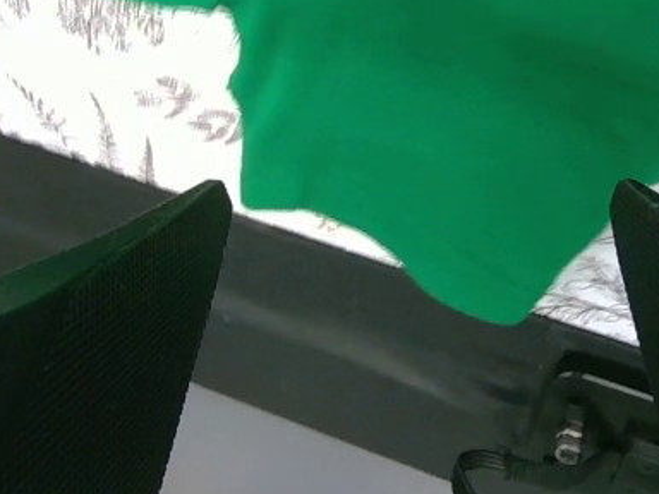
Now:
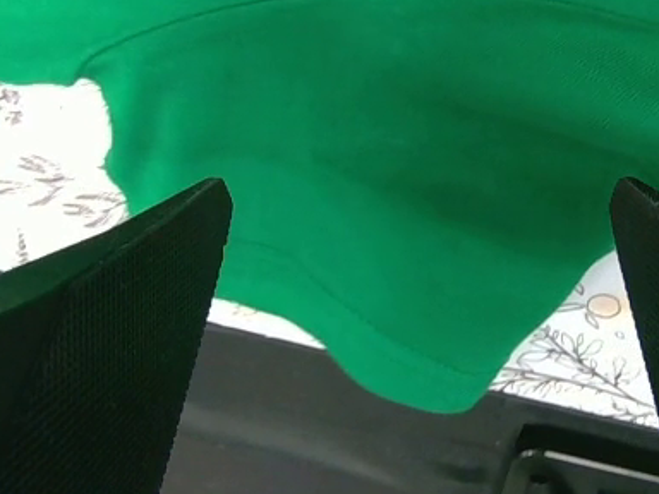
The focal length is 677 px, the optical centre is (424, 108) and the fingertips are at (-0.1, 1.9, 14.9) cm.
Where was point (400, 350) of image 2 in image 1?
[460, 265]
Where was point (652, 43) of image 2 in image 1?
out of view
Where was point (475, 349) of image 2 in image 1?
[527, 265]
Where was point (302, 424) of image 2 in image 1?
[368, 335]
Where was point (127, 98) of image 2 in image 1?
[255, 26]
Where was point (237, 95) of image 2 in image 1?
[344, 28]
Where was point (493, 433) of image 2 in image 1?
[536, 356]
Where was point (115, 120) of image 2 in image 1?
[241, 45]
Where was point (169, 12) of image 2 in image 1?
out of view
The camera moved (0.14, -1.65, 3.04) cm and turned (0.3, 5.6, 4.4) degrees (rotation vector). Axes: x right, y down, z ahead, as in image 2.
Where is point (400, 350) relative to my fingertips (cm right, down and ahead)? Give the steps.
Same point in image 1: (460, 265)
Lens distortion: small
Without the rotation = (460, 265) rotated by (-0.3, -5.6, -4.4) degrees = (406, 268)
Disparity in y = 268 - 350 = -82 px
Pixels from centre = 268 - 108 = 160 px
Depth = (focal length * move down - pixels from centre * move ahead) / disparity = (677 * (-1.65) - 160 * 3.04) / (-82) = (-1117.05 - 486.4) / (-82) = -1603.45 / (-82) = 19.6 cm
Right of the camera = (x - centre x) * depth / focal length = (400 - 424) * 19.6 / 677 = -0.7 cm
Down from the camera = (y - centre y) * depth / focal length = (350 - 108) * 19.6 / 677 = 7.0 cm
From the fingertips = (right, down, depth) - fingertips = (-0.7, 7.0, 19.6) - (-0.1, 1.9, 14.9) = (-0.6, 5.1, 4.7) cm
Between the fingers? no
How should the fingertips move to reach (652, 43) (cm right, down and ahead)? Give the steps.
Same point in image 1: out of view, so can't triangulate
Depth by eye: about 13.7 cm
Right of the camera = (x - centre x) * depth / focal length = (652 - 424) * 13.7 / 677 = 4.6 cm
Down from the camera = (y - centre y) * depth / focal length = (43 - 108) * 13.7 / 677 = -1.3 cm
From the fingertips = (right, down, depth) - fingertips = (4.6, -1.3, 13.7) - (-0.1, 1.9, 14.9) = (4.7, -3.2, -1.2) cm
Between the fingers? no
